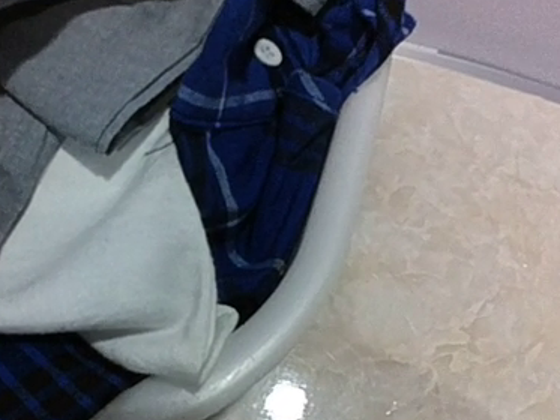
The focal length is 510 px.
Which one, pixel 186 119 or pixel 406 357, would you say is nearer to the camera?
pixel 186 119

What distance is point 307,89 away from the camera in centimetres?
16.9

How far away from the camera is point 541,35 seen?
1.177ft

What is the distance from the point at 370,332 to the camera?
11.35 inches

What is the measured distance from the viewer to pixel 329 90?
0.562 ft

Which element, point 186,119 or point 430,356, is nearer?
point 186,119

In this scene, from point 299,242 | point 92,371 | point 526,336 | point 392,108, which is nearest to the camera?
point 92,371

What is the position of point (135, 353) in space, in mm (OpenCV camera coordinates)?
(-36, 36, 122)

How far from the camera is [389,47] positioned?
17.2cm

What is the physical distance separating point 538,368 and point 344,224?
0.21 metres

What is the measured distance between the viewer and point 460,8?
0.36 m

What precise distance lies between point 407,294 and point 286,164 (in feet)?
0.55

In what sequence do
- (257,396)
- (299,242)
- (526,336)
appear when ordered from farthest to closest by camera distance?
(526,336) > (257,396) > (299,242)

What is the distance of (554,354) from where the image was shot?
0.29 metres

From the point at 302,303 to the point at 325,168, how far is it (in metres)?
0.05

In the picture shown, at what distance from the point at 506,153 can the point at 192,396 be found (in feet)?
1.02

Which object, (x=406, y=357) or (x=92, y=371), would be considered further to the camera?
(x=406, y=357)

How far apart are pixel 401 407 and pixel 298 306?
16.6 cm

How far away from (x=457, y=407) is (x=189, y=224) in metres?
0.23

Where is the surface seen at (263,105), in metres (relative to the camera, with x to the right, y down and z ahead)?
(-0.005, -0.037, 0.180)

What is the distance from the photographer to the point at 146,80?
0.14 m

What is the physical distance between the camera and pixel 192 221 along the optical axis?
12.5 cm

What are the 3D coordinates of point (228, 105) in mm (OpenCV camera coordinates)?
(-16, -33, 159)
